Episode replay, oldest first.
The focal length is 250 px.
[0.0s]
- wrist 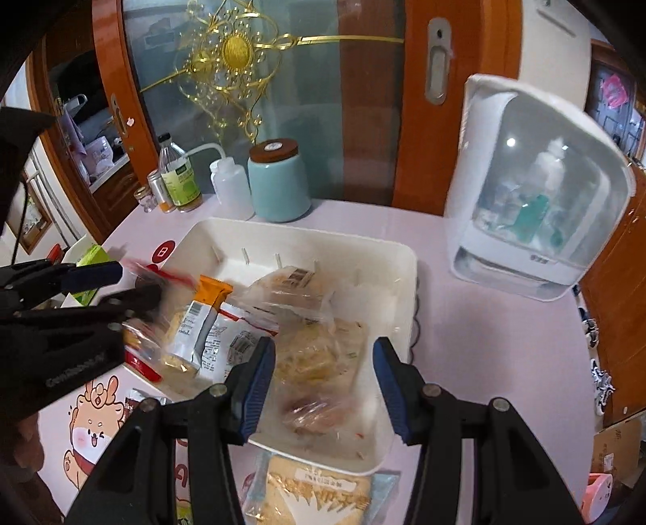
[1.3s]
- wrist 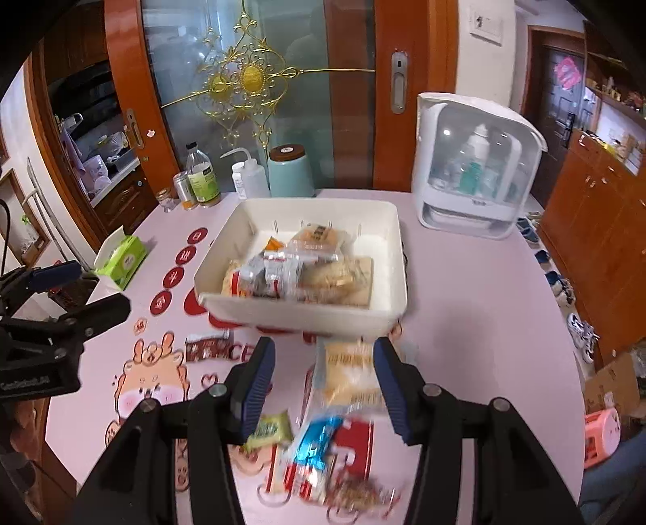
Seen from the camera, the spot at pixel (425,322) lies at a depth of 0.371 m.
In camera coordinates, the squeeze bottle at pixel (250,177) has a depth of 0.537 m.
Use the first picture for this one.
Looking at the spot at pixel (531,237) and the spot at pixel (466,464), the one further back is the spot at pixel (531,237).
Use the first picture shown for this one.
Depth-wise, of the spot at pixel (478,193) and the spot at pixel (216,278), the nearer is the spot at pixel (478,193).
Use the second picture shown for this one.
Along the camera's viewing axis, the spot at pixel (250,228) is 0.514 m out.
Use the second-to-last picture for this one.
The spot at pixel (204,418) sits 0.062 m from the camera.
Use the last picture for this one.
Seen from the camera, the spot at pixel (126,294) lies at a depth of 0.444 m.
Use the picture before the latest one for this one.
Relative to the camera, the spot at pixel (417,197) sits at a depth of 0.454 m.
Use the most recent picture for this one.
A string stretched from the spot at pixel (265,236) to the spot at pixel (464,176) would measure 0.444 m.
